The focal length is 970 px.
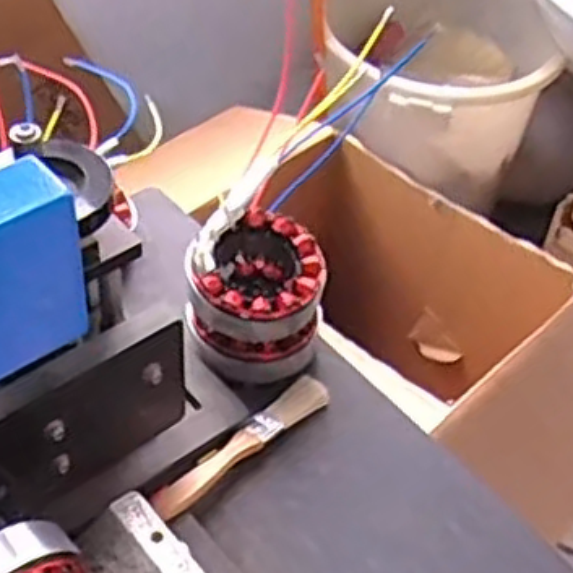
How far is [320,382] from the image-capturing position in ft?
2.102

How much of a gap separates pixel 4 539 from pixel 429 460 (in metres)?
0.280

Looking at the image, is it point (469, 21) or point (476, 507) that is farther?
point (469, 21)

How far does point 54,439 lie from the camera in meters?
0.484

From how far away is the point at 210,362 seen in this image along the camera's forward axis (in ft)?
2.080

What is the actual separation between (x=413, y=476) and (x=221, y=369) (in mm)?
140

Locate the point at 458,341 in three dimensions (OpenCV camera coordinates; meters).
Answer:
(0.231, 0.074, 1.307)

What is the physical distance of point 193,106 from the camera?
4.966ft

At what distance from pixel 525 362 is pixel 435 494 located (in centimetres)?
49.5

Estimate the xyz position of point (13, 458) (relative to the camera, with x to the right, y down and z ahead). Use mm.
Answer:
(-136, 86, 477)

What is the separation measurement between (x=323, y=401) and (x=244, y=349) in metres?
0.064

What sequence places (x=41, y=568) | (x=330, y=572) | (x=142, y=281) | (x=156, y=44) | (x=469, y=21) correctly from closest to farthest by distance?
1. (x=41, y=568)
2. (x=330, y=572)
3. (x=142, y=281)
4. (x=156, y=44)
5. (x=469, y=21)

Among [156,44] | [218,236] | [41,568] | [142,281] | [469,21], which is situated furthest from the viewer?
[469,21]

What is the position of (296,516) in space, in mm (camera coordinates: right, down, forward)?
(6, 138, 581)

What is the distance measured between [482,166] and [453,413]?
0.611 meters

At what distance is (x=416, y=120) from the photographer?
145.1 centimetres

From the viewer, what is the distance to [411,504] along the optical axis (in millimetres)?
594

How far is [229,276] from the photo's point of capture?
2.164 ft

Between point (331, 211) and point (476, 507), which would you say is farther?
point (331, 211)

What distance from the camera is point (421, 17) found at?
1.721 m

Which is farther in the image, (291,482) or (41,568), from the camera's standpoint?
(291,482)

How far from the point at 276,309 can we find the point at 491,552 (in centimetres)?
19.3

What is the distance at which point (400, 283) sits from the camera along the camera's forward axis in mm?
1327
